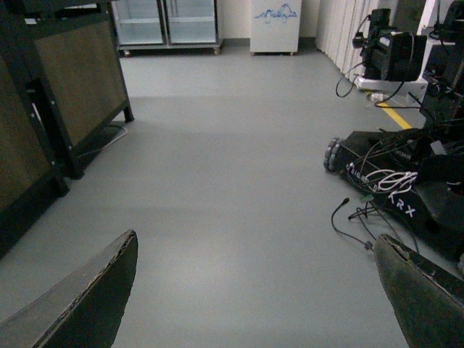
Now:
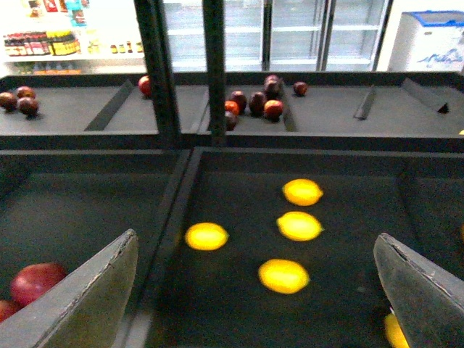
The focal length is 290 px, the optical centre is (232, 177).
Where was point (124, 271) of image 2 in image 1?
on the gripper
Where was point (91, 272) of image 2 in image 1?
on the gripper
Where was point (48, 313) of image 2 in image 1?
on the gripper
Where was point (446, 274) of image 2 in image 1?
on the gripper
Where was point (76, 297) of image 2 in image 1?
on the gripper
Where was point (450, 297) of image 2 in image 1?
on the gripper
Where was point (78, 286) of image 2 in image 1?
on the gripper
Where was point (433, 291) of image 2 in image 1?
on the gripper
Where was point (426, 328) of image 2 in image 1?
on the gripper
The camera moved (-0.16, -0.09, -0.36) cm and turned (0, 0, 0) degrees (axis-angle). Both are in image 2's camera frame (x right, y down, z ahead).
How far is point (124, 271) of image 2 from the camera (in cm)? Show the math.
Same point in image 1: it moves with the camera, so can't triangulate
Estimated depth ≈ 8.7 cm
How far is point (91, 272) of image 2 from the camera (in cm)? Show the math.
Same point in image 1: it moves with the camera, so can't triangulate
Estimated depth ≈ 7.5 cm
